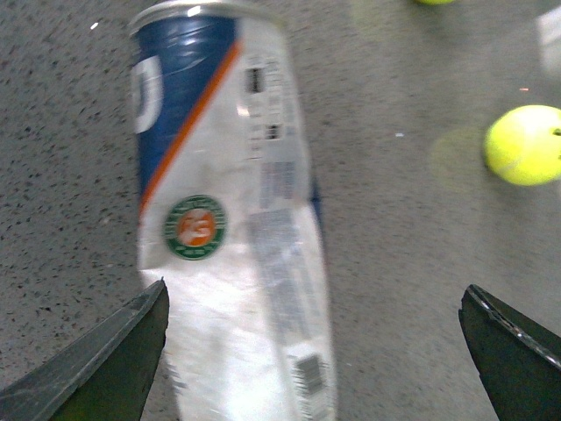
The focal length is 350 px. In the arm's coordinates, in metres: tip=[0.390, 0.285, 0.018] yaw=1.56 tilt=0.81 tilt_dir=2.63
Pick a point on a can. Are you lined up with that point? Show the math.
Can: pixel (229, 220)
Spot straight below the gripper: (237, 284)
Error right in the picture: about -0.006 m
Error up in the picture: about 0.028 m
Picture right, in the arm's axes = (cos(yaw), sin(yaw)) = (cos(1.56), sin(1.56)) = (0.011, 1.000)
Picture up, in the arm's axes = (-sin(yaw), cos(yaw)) = (-1.000, 0.011)
Move = error right * picture right + error up * picture up = -0.006 * (0.011, 1.000) + 0.028 * (-1.000, 0.011) = (-0.028, -0.006) m
New position = tip + move = (0.390, 0.285) + (-0.028, -0.006) = (0.362, 0.279) m
Length of the move = sqrt((-0.028)^2 + (-0.006)^2) = 0.029 m
Lined up (within 0.02 m)? 0.029 >= 0.02, so no
